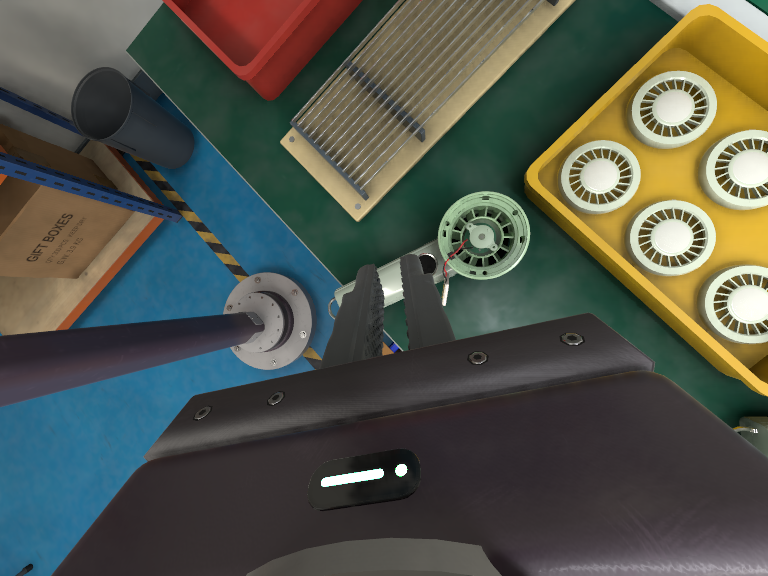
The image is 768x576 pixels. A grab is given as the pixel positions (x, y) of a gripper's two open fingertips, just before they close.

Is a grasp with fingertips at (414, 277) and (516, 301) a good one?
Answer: No

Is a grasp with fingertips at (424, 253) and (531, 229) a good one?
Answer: Yes

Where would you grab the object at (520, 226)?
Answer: [[435, 212], [518, 276]]

